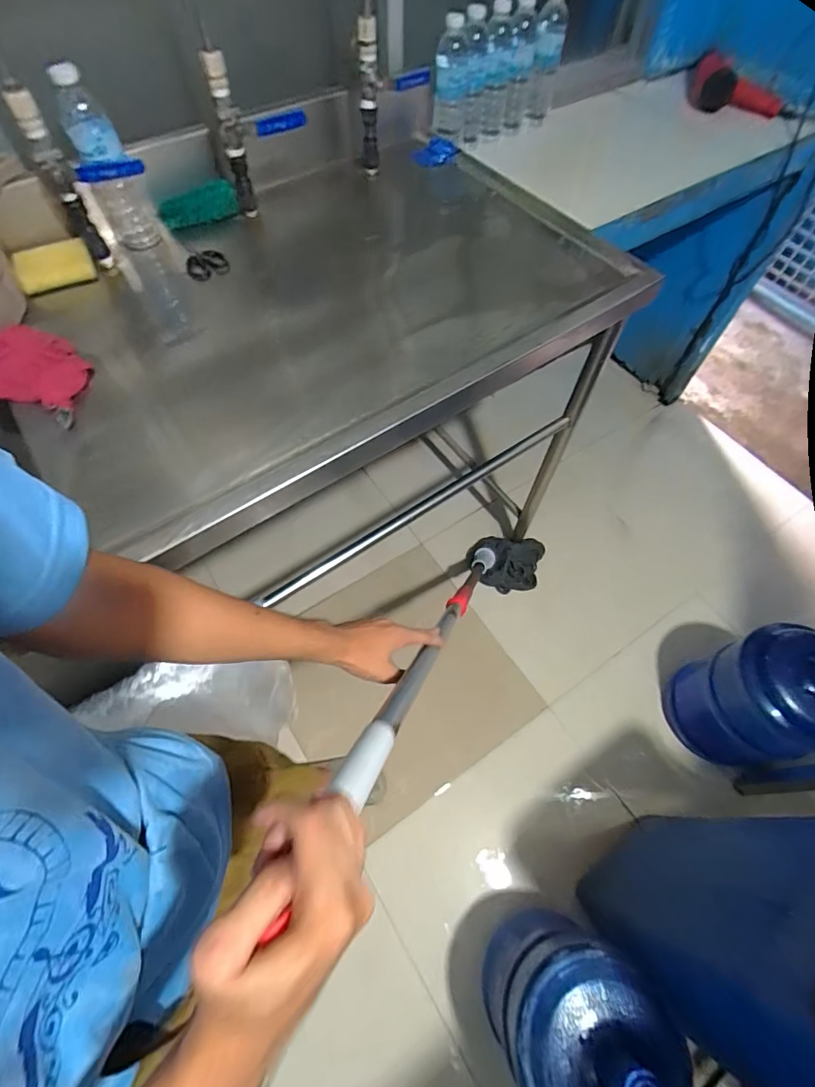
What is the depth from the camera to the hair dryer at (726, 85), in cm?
107.8
